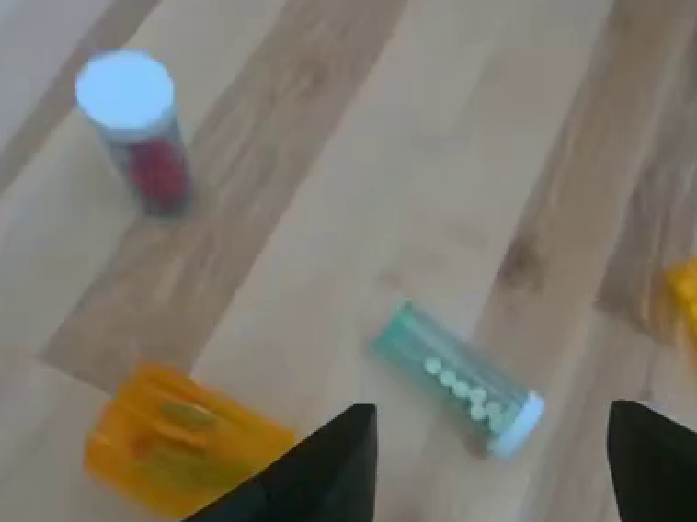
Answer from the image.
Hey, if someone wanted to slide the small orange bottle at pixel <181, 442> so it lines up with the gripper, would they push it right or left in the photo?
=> Right
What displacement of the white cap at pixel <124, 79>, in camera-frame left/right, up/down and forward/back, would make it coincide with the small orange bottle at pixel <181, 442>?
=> 10 millimetres right; 108 millimetres down; 18 millimetres forward
